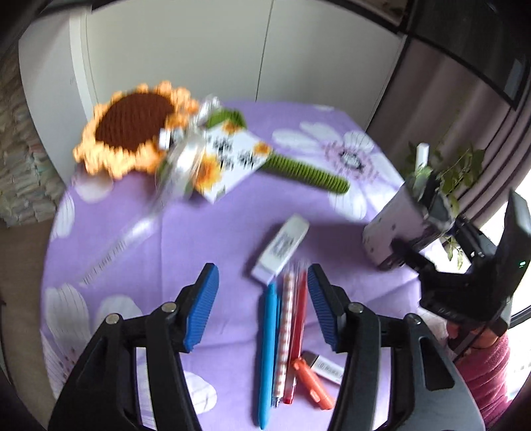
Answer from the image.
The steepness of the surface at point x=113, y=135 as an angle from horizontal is 47°.
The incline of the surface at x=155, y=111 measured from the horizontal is 40°.
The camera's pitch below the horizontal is 54°.
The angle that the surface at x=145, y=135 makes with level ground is 52°.
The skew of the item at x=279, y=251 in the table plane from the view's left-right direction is 55°.
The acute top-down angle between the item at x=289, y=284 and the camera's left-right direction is 84°.
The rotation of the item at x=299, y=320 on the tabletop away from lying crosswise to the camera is 83°.
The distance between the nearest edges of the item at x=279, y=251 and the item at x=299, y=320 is 0.6 in.
